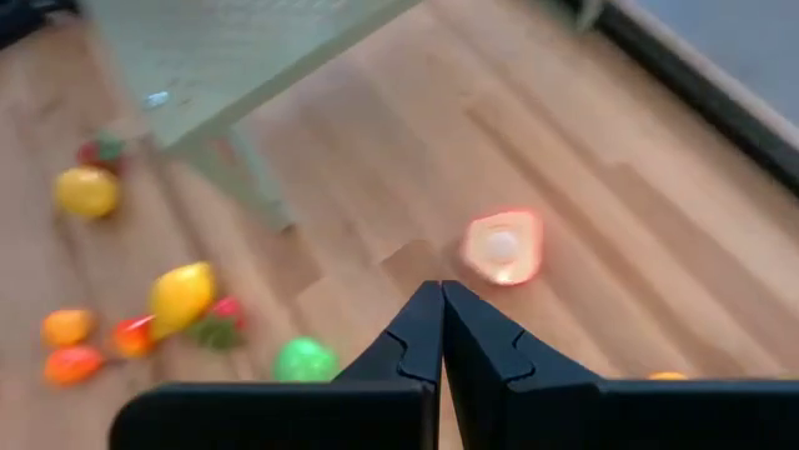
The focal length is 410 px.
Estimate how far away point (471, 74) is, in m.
0.365
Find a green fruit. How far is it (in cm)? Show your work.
Position in the image: (306, 363)
Edges: (276, 360), (337, 360)
Apparent span = 337 - 276 = 61 px
True span ≈ 4.5 cm
Distance from the camera = focal length · true span / apparent span = 410 · 4.5 / 61 = 30.2 cm
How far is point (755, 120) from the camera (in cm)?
29.9
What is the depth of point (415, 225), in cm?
33.0
